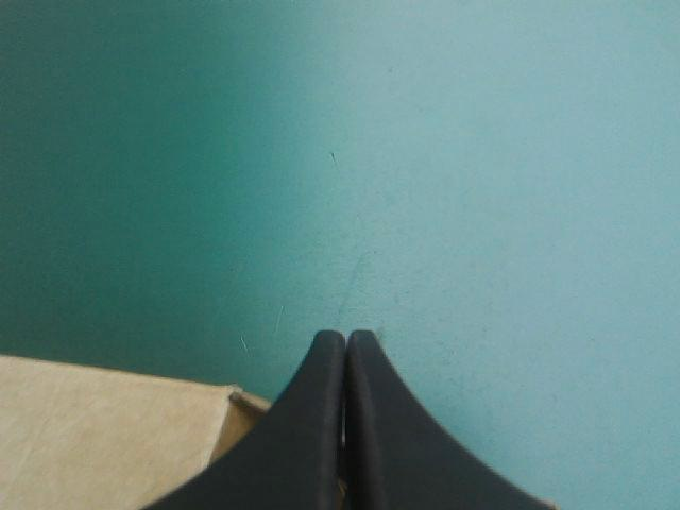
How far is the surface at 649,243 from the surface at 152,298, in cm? They're about 34.7cm apart.
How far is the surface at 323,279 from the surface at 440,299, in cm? They're about 8.3cm apart.
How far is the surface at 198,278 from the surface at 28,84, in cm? They're about 25.9cm apart.
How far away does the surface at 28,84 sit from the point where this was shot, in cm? The depth is 48.0cm.
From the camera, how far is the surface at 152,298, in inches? I'd estimate 15.5in.
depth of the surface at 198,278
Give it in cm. Looks like 39.2cm.
